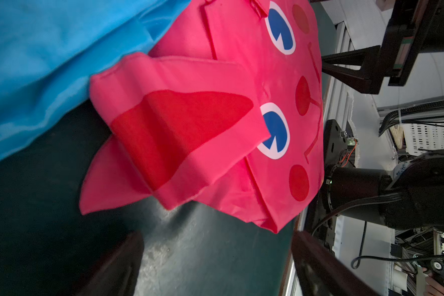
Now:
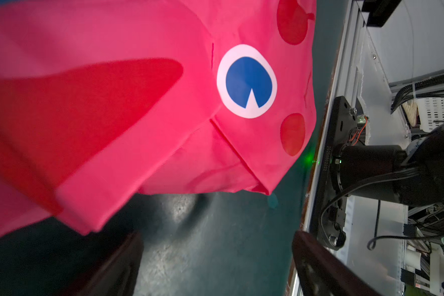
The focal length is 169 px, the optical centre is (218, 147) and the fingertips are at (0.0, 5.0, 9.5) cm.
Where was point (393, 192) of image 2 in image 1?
[379, 214]
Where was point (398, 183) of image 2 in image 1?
[383, 206]
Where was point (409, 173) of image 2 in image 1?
[393, 197]
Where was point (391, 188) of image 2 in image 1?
[377, 211]
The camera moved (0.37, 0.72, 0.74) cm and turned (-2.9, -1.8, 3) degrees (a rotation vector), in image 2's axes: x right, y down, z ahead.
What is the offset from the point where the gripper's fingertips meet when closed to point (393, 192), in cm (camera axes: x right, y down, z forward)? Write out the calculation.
Match in image 1: (379, 214)
Lens distortion: small
Corrected for the turn = (379, 214) rotated by (2.9, 1.8, -3) degrees = (390, 198)
Shift in y = 198 - 192 = 6 px, too small to triangulate
Depth ≈ 18.3 cm
Right of the camera ≈ 19.0 cm
Down from the camera ≈ 4.6 cm
Offset = (right, down, depth) - fingertips = (19.0, 4.6, 18.3) - (0.0, 5.0, 9.5) = (19.0, -0.4, 8.8) cm
Would the fingertips close on that exact spot? no
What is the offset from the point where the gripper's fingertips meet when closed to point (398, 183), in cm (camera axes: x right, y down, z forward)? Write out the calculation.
Match in image 1: (383, 206)
Lens distortion: small
Corrected for the turn = (383, 206) rotated by (2.9, 1.8, -3) degrees = (394, 189)
Shift in y = 189 - 183 = 6 px, too small to triangulate
Depth ≈ 17.8 cm
Right of the camera ≈ 19.0 cm
Down from the camera ≈ 3.6 cm
Offset = (right, down, depth) - fingertips = (19.0, 3.6, 17.8) - (0.0, 5.0, 9.5) = (19.0, -1.4, 8.3) cm
Would the fingertips close on that exact spot? no
